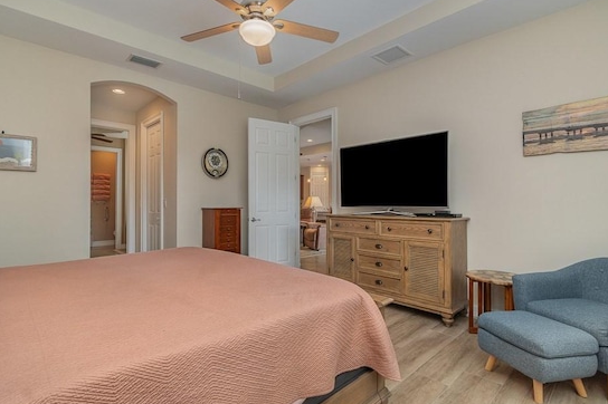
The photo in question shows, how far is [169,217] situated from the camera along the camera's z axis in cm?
429

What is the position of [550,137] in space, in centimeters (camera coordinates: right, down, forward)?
(204, -53, 260)

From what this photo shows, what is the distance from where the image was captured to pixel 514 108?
2.81 meters

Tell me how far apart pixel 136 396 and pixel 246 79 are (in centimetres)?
393

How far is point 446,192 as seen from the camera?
3.02m

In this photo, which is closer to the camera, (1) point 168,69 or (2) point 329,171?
(1) point 168,69

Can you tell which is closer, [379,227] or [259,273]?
[259,273]

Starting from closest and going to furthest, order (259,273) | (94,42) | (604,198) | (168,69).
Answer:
(259,273), (604,198), (94,42), (168,69)

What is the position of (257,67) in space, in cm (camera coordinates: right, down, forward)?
(-61, -177, 406)

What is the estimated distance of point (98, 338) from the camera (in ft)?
2.97

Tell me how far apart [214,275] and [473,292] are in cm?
223

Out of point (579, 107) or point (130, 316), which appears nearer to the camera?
point (130, 316)

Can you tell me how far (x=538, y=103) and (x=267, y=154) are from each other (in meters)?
3.12

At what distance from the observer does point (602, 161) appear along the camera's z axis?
2372 millimetres

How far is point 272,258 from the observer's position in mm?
4430

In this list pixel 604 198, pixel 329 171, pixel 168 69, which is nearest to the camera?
pixel 604 198

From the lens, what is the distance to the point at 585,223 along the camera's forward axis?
2.46 metres

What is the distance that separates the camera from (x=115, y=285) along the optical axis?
1.50 metres

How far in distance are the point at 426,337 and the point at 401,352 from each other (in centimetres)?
39

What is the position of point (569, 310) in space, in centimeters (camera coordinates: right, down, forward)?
(166, 68, 198)

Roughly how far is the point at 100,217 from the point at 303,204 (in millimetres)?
6149

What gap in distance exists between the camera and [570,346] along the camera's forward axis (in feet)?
5.56

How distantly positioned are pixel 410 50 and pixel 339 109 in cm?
126
